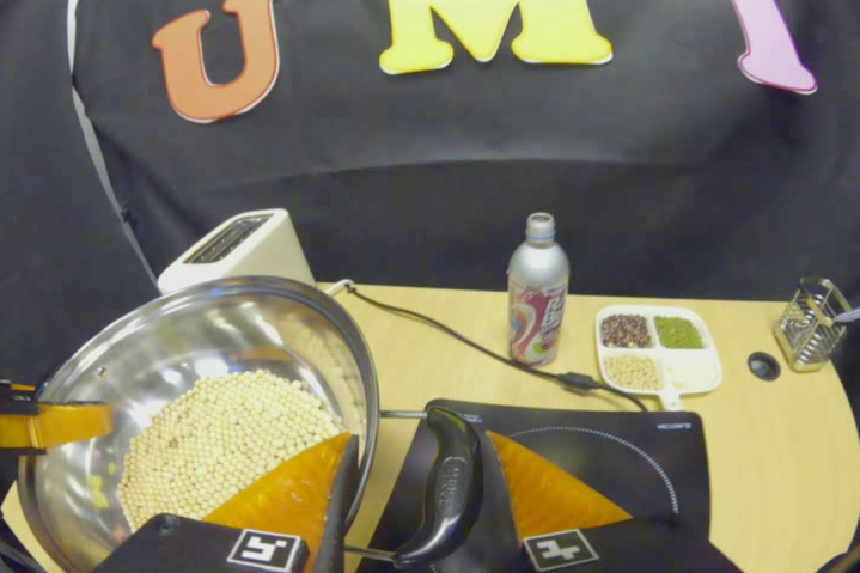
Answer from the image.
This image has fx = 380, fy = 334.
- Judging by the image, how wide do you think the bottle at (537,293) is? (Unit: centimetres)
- 6.2 cm.
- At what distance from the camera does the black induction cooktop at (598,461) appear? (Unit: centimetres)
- 26.7 cm.
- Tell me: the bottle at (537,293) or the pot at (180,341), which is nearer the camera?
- The pot.
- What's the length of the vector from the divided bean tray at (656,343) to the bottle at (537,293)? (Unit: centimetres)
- 19.5 cm.
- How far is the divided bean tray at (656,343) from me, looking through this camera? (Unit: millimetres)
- 407 mm.
